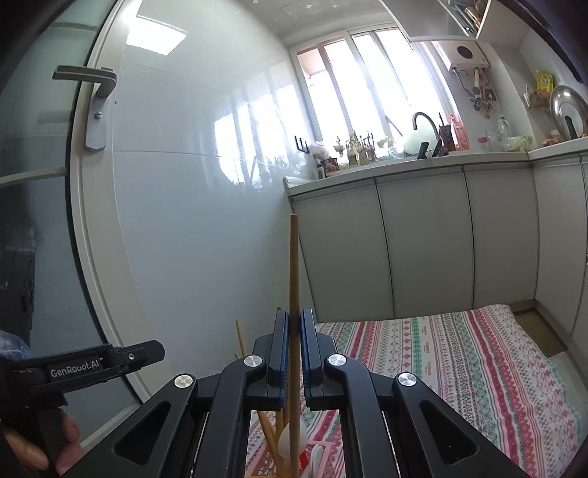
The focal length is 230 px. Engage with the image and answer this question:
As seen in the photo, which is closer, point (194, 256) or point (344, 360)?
point (344, 360)

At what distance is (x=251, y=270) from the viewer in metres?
0.752

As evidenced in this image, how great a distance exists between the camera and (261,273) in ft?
2.614

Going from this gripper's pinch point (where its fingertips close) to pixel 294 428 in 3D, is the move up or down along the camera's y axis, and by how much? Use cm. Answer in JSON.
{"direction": "down", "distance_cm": 6.4}

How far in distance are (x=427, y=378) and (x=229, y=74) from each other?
3.944 feet

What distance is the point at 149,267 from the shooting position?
0.422 meters

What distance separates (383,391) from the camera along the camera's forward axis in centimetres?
6.5

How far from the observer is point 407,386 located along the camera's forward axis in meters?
0.062

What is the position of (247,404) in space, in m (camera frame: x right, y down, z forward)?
(-0.017, 0.051, 0.066)

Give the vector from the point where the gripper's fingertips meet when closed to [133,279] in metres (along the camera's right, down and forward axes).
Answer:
(-0.245, -0.005, 0.149)

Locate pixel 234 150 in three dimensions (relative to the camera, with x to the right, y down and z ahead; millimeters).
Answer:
(-218, -385, 722)

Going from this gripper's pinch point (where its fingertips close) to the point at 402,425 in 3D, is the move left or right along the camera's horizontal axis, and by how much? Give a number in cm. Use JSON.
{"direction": "right", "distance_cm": 3.3}

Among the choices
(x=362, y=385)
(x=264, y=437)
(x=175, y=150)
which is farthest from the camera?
(x=175, y=150)

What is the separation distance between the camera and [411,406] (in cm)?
5.3

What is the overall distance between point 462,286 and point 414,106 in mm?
1302

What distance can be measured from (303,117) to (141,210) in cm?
141.5

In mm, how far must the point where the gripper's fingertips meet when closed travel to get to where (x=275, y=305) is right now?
743

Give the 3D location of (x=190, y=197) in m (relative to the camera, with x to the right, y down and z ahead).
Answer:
(-0.280, -0.162, 0.545)

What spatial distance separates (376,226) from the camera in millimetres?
929

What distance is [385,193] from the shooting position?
87.6 centimetres

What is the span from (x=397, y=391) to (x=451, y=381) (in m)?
0.396

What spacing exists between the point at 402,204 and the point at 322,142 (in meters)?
0.909

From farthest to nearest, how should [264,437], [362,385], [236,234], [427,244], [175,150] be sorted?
[427,244] > [236,234] > [175,150] > [264,437] > [362,385]

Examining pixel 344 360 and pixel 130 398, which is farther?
pixel 130 398

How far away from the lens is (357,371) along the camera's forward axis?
7.3 centimetres

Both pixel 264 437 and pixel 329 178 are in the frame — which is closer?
pixel 264 437

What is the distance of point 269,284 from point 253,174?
0.422m
